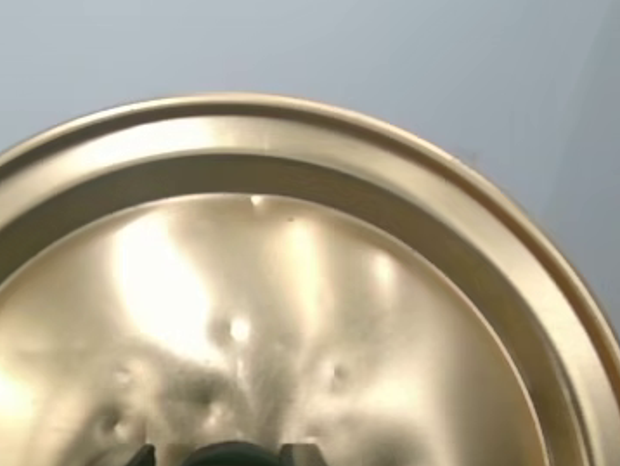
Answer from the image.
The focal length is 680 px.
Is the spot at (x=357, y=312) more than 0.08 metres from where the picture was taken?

yes

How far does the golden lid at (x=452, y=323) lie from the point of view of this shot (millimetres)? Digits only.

142

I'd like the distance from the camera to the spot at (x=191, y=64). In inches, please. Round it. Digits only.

18

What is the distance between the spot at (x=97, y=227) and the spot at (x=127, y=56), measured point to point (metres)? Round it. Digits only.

0.31

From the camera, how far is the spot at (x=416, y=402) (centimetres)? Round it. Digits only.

14

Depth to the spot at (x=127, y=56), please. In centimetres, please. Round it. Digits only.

43

